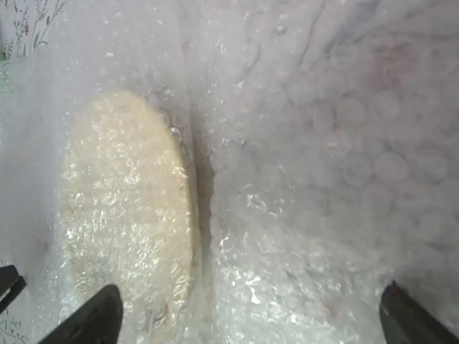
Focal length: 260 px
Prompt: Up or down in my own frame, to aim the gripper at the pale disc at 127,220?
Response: down

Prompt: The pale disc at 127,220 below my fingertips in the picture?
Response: no

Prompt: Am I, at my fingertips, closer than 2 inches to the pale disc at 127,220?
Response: no

